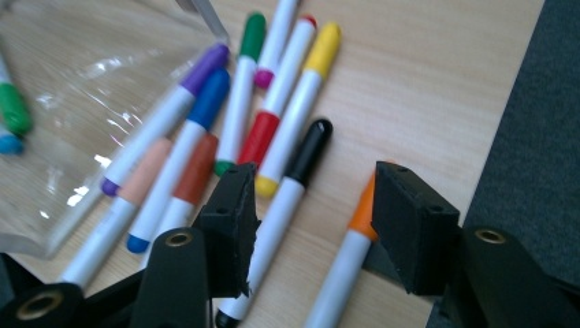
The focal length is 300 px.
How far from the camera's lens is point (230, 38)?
0.24 metres

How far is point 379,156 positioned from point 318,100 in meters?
0.06

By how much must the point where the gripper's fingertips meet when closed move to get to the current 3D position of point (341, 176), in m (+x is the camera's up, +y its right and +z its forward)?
(-0.002, 0.024, 0.078)

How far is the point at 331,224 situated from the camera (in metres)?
0.18

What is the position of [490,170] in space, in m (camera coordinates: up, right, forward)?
(-0.018, 0.570, 0.838)

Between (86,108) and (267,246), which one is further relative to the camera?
(86,108)

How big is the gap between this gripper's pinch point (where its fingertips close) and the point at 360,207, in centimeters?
7.0

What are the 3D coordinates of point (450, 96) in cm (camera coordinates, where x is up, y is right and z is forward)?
(4.6, 10.9, 19.9)

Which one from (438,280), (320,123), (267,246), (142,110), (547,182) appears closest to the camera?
(438,280)

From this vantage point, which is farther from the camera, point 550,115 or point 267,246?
point 550,115

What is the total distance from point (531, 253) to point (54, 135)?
3.223 feet

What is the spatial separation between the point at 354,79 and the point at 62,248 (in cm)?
23.1

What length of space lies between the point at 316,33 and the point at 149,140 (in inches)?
5.84

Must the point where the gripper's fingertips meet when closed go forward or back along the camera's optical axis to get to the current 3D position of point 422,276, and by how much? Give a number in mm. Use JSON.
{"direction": "back", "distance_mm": 38}

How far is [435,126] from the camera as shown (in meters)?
0.19

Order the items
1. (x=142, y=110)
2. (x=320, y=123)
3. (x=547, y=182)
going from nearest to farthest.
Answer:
(x=320, y=123), (x=142, y=110), (x=547, y=182)

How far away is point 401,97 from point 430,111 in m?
0.02

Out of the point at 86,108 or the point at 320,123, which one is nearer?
the point at 320,123

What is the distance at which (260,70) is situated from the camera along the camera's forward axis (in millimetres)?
211

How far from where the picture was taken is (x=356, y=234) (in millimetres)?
164

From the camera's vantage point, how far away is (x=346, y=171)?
0.19 meters

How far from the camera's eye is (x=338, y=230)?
179 mm

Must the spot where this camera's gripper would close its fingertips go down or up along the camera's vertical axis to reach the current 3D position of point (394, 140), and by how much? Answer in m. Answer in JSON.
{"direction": "up", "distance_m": 0.022}

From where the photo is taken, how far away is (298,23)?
22.1 cm

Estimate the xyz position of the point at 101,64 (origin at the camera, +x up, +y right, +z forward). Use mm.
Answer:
(85, -160, 252)

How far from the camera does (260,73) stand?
0.21m

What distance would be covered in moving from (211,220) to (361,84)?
172mm
